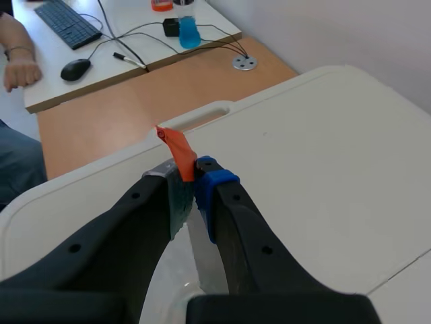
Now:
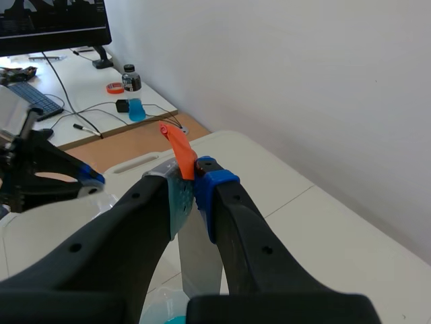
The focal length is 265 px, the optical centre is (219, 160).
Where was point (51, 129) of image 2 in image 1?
[88, 60]
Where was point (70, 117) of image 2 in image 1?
[109, 44]
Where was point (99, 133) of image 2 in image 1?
[144, 65]
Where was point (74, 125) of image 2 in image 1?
[114, 54]
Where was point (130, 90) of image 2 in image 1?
[181, 3]
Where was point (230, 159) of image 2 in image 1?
[350, 119]
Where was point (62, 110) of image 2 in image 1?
[101, 34]
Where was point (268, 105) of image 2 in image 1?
[406, 21]
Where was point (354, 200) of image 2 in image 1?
out of view
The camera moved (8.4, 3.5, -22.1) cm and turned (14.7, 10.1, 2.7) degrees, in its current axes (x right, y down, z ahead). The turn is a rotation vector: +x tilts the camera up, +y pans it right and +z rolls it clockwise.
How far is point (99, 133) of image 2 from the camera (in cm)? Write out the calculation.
Match in image 1: (144, 65)
Lens distortion: small
Without the rotation = (144, 65) rotated by (-14.7, -10.1, -2.7) degrees = (93, 138)
Disparity in x = 93 - 99 = -6 px, too small to triangulate
Depth by eye ≈ 101.7 cm
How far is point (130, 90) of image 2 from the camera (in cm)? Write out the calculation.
Match in image 1: (181, 3)
Lens distortion: small
Without the rotation = (181, 3) rotated by (-14.7, -10.1, -2.7) degrees = (133, 83)
Disparity in y = 83 - 90 = -7 px, too small to triangulate
Depth by eye ≈ 101.9 cm
